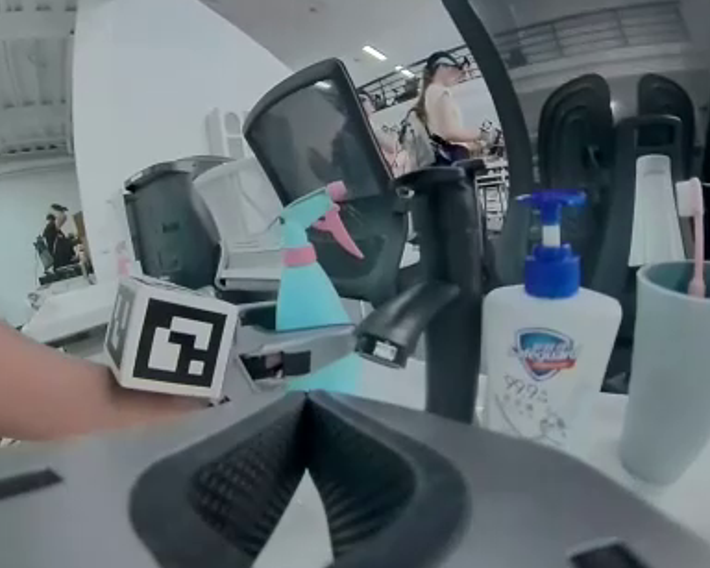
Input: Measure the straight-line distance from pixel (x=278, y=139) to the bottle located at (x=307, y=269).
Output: 63.2 centimetres
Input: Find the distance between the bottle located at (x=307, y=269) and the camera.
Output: 25.8 centimetres
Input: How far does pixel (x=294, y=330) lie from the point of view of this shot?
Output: 24.9 centimetres
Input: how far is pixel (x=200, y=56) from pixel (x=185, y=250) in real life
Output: 241.9 centimetres
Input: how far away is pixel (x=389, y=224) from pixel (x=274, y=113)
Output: 42.8 centimetres
